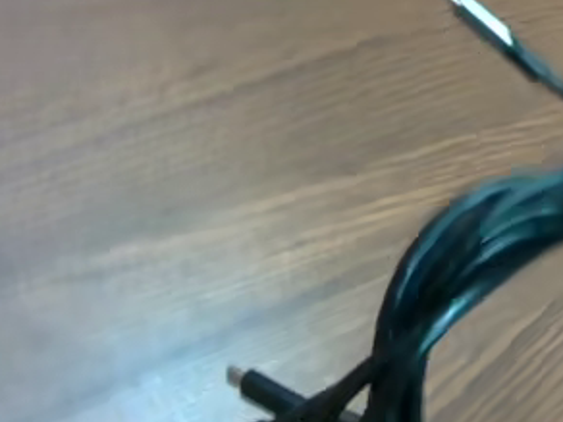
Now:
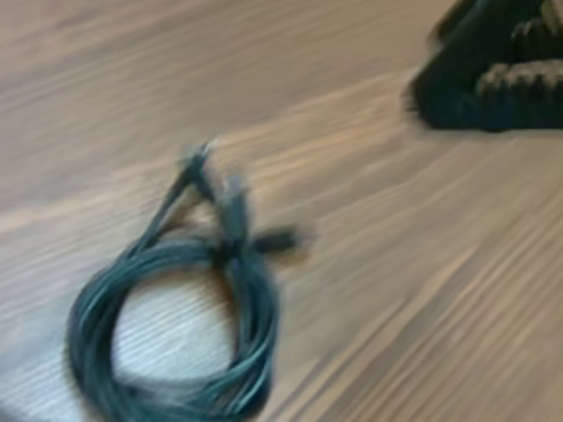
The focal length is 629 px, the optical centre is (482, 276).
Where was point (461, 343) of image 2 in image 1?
[524, 403]
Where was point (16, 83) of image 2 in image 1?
[143, 126]
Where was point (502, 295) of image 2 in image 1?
out of view
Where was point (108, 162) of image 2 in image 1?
[214, 203]
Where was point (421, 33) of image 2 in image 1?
[507, 96]
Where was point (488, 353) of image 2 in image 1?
[550, 415]
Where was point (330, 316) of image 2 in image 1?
hidden
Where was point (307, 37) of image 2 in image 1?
[401, 95]
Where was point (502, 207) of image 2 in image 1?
out of view
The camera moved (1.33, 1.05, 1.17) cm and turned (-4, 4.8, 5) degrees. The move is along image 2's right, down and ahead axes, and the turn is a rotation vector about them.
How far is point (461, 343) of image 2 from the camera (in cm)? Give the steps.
Match in image 1: (524, 403)
Lens distortion: small
With the camera's turn undone = (524, 403) rotated by (4, -4.8, -5) degrees = (480, 356)
Parallax in x = 480 - 461 = 19 px
Pixels from centre = 480 - 482 = -2 px
Depth = (focal length × move right - pixels from centre × move ahead) / parallax = (629 × 1.33 - (-2) × 1.17) / 19 = (836.57 - (-2.34)) / 19 = 838.91 / 19 = 44.2 cm
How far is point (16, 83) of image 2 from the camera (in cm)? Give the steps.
Match in image 1: (143, 126)
Lens distortion: too large to triangulate
Depth by eye ≈ 37.6 cm
